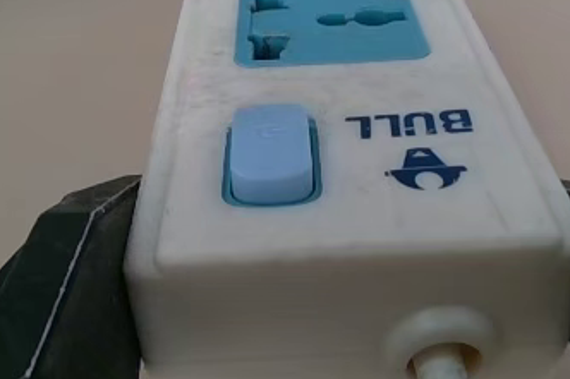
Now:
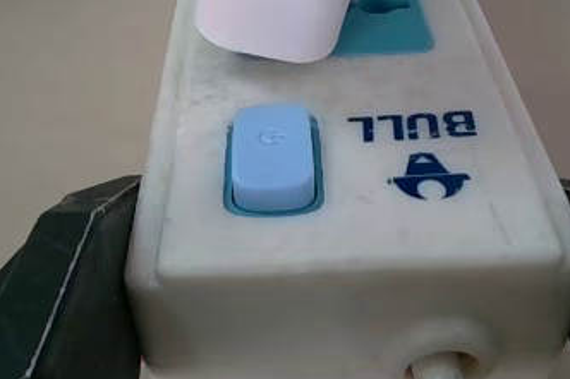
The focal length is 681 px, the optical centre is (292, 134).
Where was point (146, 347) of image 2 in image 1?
on the gripper
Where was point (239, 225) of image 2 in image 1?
moved
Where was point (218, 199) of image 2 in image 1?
moved
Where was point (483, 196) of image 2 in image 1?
moved
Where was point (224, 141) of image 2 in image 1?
moved
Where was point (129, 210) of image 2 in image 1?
on the gripper
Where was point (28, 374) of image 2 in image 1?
on the gripper
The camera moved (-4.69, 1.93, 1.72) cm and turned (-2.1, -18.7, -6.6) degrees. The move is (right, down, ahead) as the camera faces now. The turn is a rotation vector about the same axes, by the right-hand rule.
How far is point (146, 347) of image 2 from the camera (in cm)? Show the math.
Same point in image 1: it moves with the camera, so can't triangulate
Depth ≈ 8.6 cm
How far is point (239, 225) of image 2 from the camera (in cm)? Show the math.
Same point in image 1: it moved, so can't triangulate
Depth ≈ 8.4 cm
